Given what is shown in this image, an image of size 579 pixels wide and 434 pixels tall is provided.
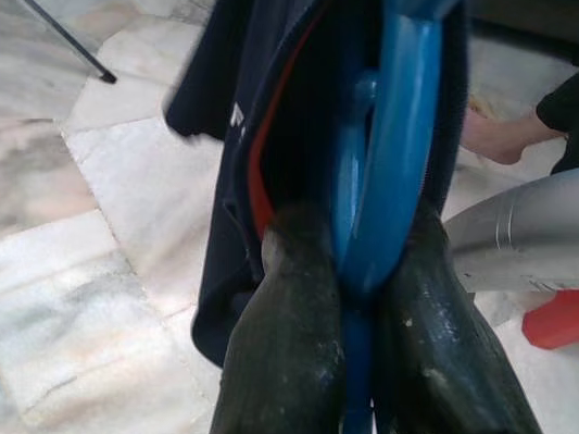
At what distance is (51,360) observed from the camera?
2.629ft

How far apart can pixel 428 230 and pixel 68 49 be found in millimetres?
1318

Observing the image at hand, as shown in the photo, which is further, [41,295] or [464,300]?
[41,295]

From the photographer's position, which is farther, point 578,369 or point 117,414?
point 578,369

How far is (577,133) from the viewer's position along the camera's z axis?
670 mm

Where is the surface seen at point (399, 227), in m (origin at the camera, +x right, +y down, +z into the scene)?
(0.017, 0.002, 0.066)

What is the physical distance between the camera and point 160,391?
2.586ft

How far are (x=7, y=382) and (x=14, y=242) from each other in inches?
10.86

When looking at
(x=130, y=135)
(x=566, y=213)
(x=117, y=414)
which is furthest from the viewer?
(x=130, y=135)

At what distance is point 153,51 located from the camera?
46.09 inches

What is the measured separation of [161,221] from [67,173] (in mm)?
249

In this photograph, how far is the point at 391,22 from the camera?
60 millimetres

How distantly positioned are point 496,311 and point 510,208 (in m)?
0.615

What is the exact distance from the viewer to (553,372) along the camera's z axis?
0.880 meters

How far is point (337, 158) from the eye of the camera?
0.085 meters

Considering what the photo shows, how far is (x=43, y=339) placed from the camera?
81.7cm

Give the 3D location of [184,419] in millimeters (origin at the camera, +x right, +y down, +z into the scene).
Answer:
(-182, 351, 768)

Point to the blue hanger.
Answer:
(404, 161)
